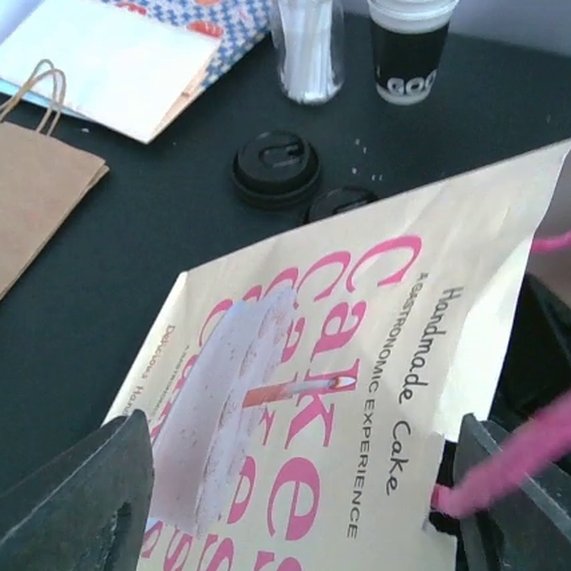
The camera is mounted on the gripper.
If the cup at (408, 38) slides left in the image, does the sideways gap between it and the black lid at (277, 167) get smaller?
Yes.

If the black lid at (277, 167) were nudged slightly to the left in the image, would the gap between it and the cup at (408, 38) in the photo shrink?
No.

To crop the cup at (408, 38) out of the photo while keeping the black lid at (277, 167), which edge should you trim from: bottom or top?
Top.

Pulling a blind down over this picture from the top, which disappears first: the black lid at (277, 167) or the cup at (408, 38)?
The cup.

